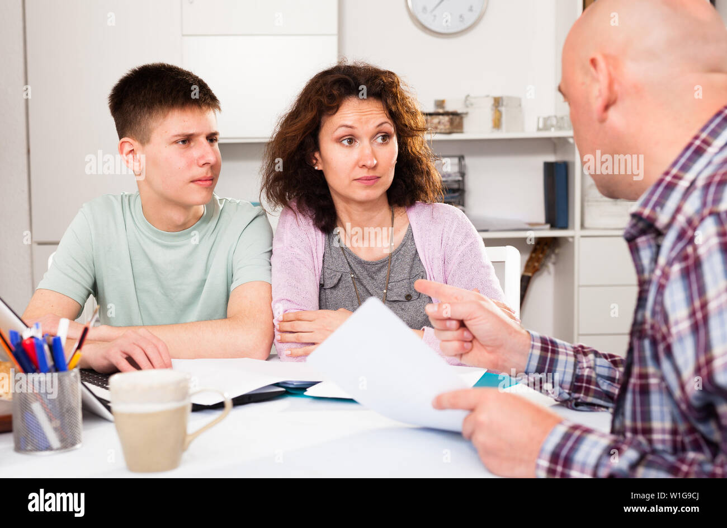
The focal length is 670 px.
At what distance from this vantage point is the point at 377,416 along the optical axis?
2.89ft

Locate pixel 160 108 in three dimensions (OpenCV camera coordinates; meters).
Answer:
(-0.50, -0.38, 1.62)

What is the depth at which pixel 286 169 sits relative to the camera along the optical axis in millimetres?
1826

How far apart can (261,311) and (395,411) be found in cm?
70

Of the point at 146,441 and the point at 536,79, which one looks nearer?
the point at 146,441

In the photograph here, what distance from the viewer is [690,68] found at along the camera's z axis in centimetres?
72

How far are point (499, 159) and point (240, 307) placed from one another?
7.64ft

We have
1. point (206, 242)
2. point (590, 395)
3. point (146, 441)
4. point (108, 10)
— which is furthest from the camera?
point (108, 10)

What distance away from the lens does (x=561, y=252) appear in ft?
11.0

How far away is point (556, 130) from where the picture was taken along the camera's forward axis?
10.3 feet

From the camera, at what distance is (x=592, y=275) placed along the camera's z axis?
310 cm

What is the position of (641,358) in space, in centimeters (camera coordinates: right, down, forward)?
(27, 9, 64)

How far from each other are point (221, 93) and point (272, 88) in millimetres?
231

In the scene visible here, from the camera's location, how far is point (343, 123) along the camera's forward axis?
1694 mm

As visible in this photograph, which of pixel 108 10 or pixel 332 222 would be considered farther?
pixel 108 10

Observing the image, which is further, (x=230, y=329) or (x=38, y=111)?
(x=38, y=111)

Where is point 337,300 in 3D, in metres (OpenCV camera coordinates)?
(-0.06, 0.09, 1.66)

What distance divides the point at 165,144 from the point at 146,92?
149mm

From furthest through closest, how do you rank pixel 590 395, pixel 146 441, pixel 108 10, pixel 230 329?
pixel 108 10 > pixel 230 329 > pixel 590 395 > pixel 146 441

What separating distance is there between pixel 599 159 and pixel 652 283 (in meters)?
0.19

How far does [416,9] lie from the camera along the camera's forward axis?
3.31 meters

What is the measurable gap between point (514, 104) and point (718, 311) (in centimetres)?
285

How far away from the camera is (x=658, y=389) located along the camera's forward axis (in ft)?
2.08
